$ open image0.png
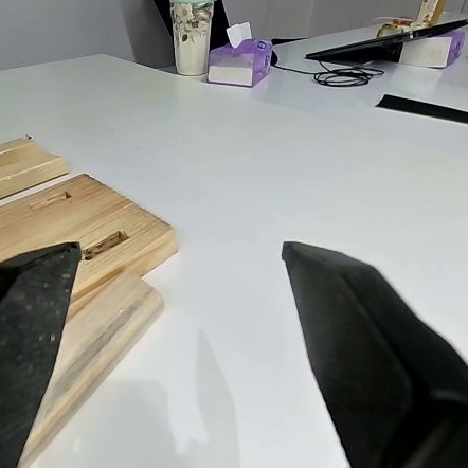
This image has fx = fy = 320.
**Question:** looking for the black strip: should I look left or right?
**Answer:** right

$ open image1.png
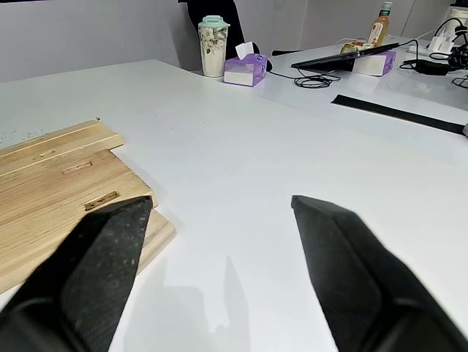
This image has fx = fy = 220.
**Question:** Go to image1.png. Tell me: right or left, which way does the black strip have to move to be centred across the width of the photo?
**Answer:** left

